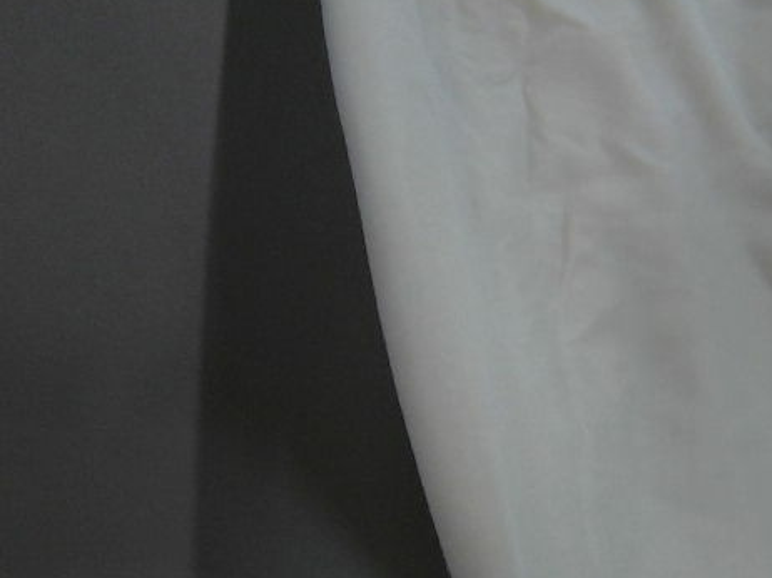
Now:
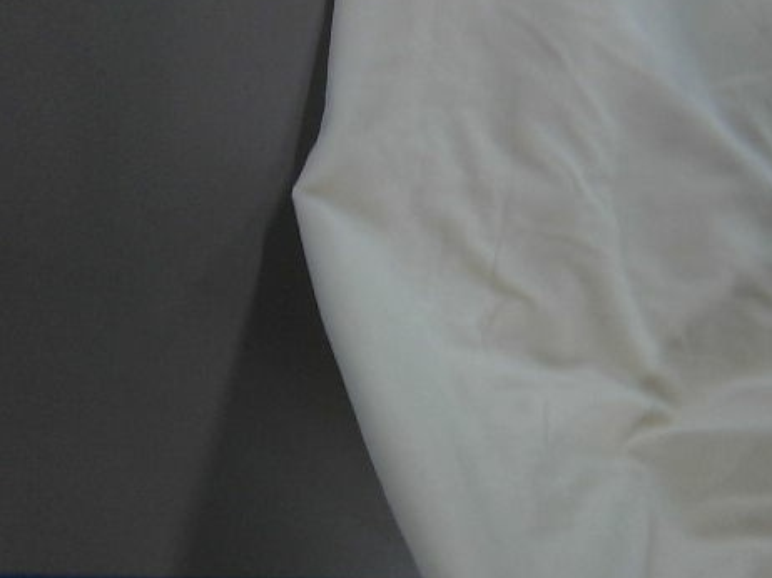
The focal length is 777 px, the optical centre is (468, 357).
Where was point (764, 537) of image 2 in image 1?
out of view
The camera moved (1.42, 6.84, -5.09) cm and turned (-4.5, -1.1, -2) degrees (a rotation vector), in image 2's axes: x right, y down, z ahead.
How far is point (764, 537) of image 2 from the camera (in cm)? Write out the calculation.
In image 1: out of view, so can't triangulate
Depth: about 31.9 cm
